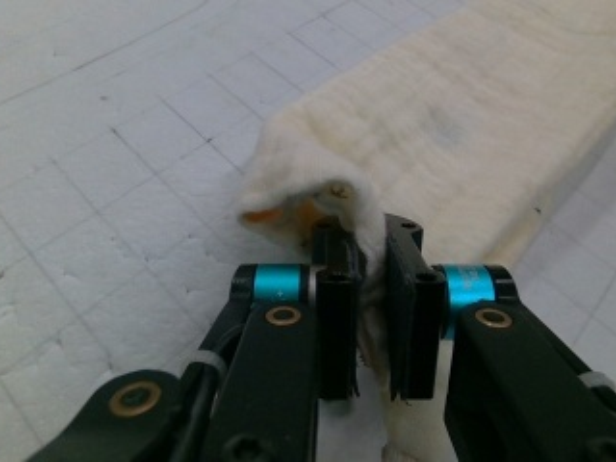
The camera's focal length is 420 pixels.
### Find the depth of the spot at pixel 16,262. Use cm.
11.3 centimetres.

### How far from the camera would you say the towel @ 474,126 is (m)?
0.112 metres.

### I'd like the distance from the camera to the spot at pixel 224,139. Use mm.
138 millimetres.

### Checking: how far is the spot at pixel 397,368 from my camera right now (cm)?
8.3 centimetres.

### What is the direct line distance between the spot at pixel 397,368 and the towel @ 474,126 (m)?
0.069 metres.

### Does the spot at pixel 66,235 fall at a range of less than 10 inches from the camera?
Yes.

